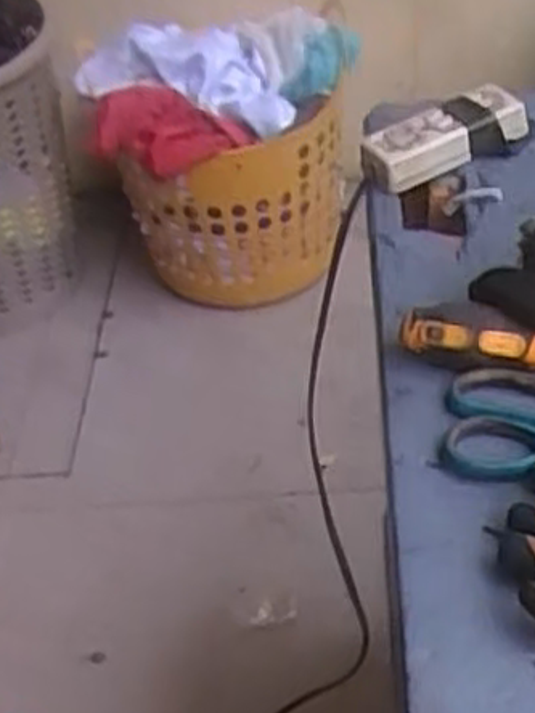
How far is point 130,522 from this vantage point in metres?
1.526

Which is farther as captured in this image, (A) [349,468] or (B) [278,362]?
(B) [278,362]

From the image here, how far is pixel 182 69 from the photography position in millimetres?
1720

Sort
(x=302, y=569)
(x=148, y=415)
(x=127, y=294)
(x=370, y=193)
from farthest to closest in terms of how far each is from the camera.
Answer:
(x=127, y=294) > (x=148, y=415) > (x=302, y=569) > (x=370, y=193)

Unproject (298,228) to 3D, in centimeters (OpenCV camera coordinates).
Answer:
(4.9, -19.9, 176.4)

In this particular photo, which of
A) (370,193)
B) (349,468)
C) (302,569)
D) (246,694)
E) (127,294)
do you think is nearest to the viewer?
(370,193)

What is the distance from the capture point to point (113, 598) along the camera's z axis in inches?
54.64

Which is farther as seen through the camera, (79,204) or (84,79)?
(79,204)

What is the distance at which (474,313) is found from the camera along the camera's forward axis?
58.7 cm

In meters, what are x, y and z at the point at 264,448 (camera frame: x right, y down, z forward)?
(-0.005, 0.132, 1.571)

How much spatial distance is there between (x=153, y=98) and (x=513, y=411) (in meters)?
1.187

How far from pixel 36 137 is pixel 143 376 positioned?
0.389 m

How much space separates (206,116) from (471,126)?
0.901 metres

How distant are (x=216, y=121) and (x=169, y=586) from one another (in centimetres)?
67.5

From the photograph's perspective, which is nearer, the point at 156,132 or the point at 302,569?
the point at 302,569

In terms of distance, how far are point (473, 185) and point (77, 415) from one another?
1128 mm

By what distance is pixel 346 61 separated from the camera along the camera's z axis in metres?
1.867

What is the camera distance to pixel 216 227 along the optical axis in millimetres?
1729

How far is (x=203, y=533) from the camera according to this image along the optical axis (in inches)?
57.93

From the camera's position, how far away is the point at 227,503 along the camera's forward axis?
1.509 m

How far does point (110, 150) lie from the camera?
169.4 centimetres

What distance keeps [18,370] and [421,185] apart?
1.177m

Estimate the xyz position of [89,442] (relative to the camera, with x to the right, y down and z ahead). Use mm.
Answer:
(-273, 133, 1706)
